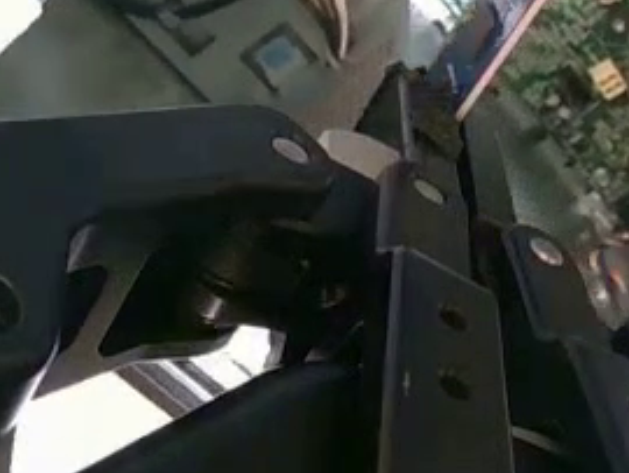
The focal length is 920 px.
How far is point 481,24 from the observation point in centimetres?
15.9

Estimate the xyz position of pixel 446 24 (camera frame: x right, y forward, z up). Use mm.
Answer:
(54, 372, 87)

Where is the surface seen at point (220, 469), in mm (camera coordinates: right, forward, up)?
(-7, 73, -18)

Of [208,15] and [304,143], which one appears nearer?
[304,143]

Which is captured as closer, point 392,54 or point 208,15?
point 392,54

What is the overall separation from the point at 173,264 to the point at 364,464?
4.1 centimetres

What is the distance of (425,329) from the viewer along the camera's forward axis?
0.087m

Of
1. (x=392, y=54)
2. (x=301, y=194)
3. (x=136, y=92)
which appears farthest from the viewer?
(x=136, y=92)

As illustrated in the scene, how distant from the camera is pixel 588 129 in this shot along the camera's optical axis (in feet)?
1.267

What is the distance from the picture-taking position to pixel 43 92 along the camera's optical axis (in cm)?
29.6

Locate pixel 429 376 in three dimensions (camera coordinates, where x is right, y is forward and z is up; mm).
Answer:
(10, 82, -12)

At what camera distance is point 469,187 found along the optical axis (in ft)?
0.435

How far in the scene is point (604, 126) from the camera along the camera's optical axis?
0.385 m

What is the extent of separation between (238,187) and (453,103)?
2.43 inches

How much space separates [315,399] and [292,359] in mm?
27

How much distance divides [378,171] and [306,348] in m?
0.028

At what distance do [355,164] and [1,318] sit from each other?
0.061 metres

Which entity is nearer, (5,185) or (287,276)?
(5,185)

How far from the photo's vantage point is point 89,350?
9.7 cm

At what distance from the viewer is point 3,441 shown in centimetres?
7.5

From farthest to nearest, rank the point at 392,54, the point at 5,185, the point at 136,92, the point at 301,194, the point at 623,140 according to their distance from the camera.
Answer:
the point at 623,140, the point at 136,92, the point at 392,54, the point at 301,194, the point at 5,185

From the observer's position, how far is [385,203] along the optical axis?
0.113m

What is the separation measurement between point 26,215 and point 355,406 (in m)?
0.033
